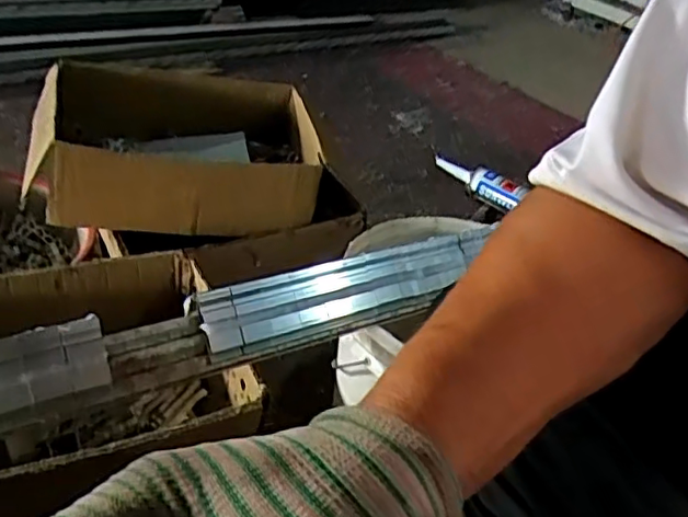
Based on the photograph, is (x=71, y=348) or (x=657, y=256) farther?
(x=71, y=348)

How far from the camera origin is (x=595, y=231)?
31.4 centimetres

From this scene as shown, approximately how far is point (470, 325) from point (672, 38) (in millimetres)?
157

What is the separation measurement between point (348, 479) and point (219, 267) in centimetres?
82.4

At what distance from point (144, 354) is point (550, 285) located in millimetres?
361

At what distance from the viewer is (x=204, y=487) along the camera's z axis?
186mm

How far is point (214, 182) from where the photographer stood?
3.065ft

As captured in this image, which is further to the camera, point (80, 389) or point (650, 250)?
point (80, 389)

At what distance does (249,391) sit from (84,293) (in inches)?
9.89

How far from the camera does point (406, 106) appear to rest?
2.040 metres

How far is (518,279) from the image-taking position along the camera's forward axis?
295 mm

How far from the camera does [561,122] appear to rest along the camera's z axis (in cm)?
209.2

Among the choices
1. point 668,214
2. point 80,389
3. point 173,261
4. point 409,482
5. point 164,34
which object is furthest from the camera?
point 164,34

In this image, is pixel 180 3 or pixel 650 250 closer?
pixel 650 250

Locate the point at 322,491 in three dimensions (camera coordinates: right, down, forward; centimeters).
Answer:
(-0.6, 6.4, 18.4)

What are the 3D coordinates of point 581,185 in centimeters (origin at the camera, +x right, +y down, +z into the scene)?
(11.2, -3.5, 31.8)

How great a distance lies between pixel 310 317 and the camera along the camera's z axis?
1.956 feet

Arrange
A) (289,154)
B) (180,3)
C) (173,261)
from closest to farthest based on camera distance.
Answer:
(173,261), (289,154), (180,3)

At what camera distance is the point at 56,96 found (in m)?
0.999

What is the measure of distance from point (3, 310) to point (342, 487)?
733 millimetres

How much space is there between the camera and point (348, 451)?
19.8 centimetres

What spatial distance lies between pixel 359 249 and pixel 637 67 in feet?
1.705

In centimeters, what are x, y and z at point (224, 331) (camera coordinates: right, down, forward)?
(-10.0, 6.1, 56.1)
